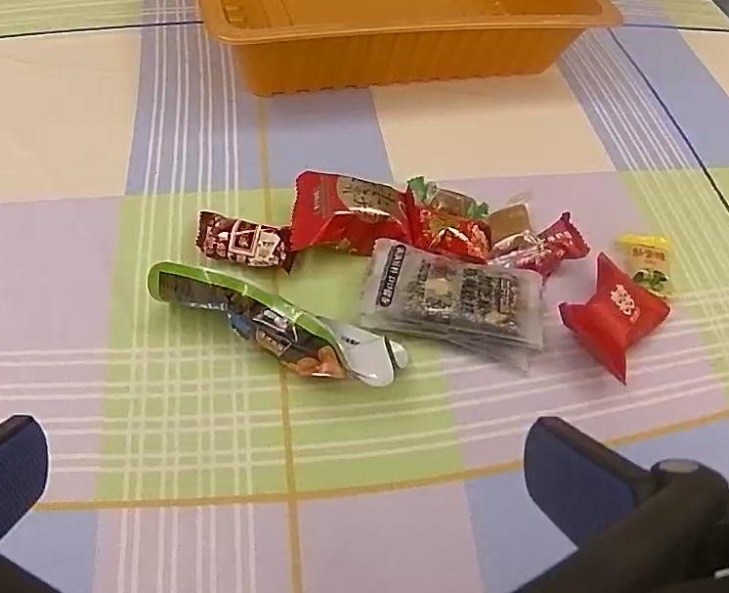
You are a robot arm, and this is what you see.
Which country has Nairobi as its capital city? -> Nairobi is the capital city of Kenya.
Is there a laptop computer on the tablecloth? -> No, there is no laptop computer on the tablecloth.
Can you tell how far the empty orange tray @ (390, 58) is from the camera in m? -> Approximately 0.428 m.
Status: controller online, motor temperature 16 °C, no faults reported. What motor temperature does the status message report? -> The reported motor temperature is 16 °C.
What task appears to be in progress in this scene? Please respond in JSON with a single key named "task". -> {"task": "picking up packaged items from a table, possibly to place them in a container"}
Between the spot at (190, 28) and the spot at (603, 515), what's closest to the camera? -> The spot at (603, 515).
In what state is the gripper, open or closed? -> The gripper is open.
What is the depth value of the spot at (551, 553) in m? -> Approximately 0.278 m.
